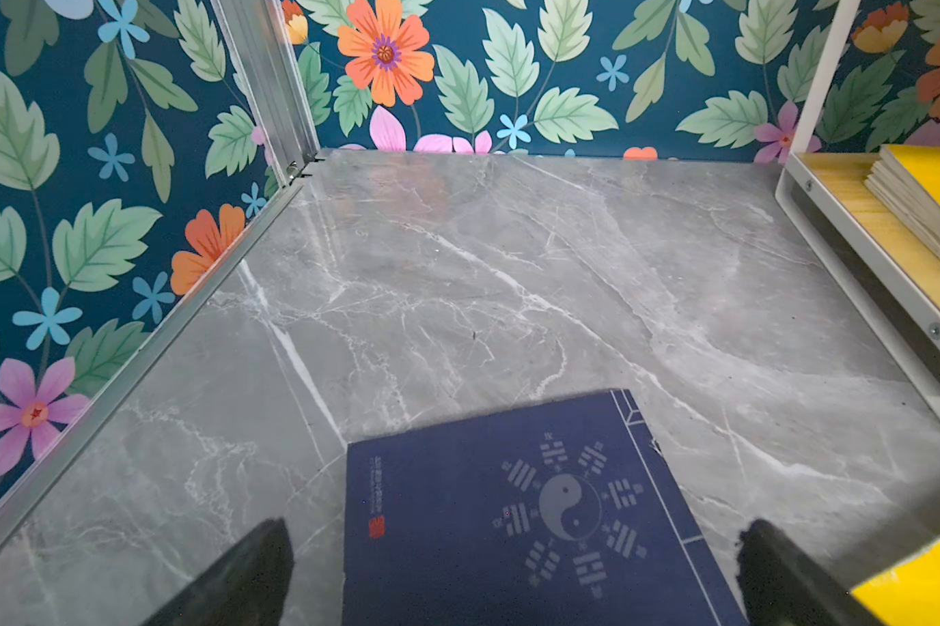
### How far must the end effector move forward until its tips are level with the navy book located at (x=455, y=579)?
Around 37 millimeters to go.

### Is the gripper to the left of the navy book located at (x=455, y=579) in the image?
no

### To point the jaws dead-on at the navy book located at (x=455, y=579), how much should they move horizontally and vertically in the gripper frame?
It's 20 millimeters to the left and 68 millimeters down.

